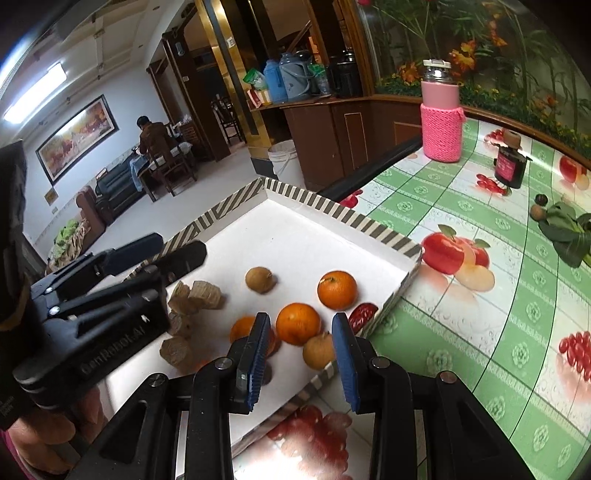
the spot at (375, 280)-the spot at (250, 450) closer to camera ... The spot at (250, 450)
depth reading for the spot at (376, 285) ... 18.7 cm
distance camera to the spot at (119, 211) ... 318.1 cm
